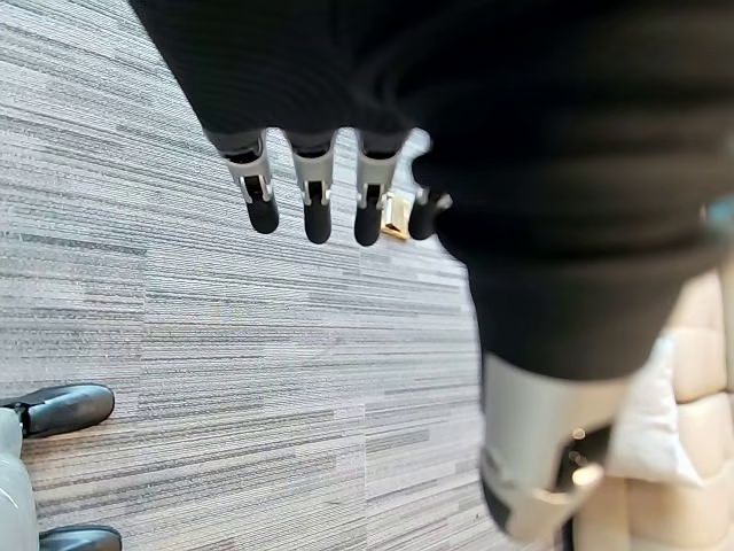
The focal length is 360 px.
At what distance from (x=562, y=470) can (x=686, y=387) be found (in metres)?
1.364

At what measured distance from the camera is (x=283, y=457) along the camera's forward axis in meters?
0.691

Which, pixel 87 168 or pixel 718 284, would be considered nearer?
pixel 87 168

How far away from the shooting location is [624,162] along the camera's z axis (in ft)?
0.157

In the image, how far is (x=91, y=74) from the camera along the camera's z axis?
0.556 meters

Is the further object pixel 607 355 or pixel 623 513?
pixel 623 513

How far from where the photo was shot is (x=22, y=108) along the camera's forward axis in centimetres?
50.6

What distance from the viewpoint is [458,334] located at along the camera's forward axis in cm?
102.3

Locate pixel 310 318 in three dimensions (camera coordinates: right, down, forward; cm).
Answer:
(-13.5, 4.6, 74.5)

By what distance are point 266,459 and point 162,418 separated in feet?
0.655

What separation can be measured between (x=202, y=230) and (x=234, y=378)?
269 mm

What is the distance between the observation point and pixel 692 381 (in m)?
1.082

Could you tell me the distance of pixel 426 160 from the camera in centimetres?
6.6

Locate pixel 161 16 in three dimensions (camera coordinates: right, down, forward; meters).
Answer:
(-0.040, -0.052, 0.066)

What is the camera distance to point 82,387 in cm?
51.0

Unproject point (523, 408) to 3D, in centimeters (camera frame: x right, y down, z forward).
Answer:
(3.0, 2.2, 7.2)

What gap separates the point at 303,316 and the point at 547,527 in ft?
2.219

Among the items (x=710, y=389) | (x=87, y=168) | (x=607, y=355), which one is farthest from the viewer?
(x=710, y=389)

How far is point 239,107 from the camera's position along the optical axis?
3.35 inches

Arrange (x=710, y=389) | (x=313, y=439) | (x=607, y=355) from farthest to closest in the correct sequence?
(x=710, y=389), (x=313, y=439), (x=607, y=355)

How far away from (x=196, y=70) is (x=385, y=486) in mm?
901

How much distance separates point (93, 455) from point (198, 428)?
142 mm

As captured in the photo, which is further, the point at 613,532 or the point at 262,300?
the point at 613,532
